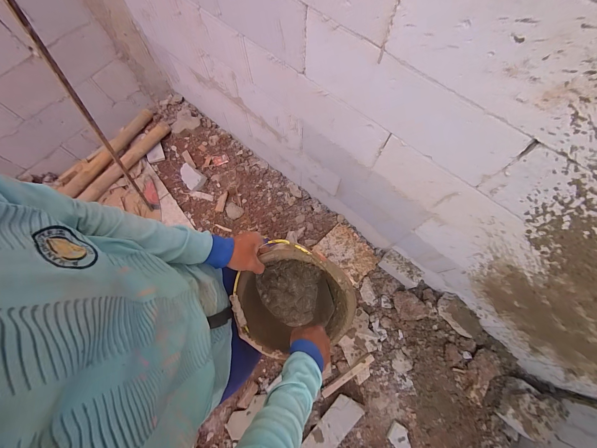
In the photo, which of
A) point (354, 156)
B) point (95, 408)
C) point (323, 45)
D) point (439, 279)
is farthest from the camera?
point (439, 279)

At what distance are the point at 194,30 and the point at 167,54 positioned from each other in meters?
0.43

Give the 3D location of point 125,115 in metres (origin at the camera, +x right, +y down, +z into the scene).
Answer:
(-1.007, -0.630, 1.510)

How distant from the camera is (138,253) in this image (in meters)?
0.39

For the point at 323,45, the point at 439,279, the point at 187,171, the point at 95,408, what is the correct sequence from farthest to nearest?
1. the point at 187,171
2. the point at 439,279
3. the point at 323,45
4. the point at 95,408

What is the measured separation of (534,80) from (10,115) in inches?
75.14

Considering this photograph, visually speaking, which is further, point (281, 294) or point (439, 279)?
point (439, 279)

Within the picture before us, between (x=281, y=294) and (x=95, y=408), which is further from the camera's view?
(x=281, y=294)

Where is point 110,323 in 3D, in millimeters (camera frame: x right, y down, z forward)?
(-162, 86, 224)

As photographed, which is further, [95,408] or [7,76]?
[7,76]

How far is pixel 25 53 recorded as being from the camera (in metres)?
1.08

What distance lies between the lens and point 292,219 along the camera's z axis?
1.43 m

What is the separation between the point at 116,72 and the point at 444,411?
7.528 feet

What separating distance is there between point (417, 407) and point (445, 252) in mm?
692

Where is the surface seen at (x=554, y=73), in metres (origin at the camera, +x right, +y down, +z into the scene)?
(0.402, -0.237, 0.409)

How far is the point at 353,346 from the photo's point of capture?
1208mm

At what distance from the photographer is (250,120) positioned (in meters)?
1.30

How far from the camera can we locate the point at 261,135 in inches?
52.83

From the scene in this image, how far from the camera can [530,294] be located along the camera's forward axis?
82.5cm

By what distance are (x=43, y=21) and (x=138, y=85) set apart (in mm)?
461

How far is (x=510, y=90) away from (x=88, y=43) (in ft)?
5.57

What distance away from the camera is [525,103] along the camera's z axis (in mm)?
464

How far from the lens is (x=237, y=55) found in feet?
3.09
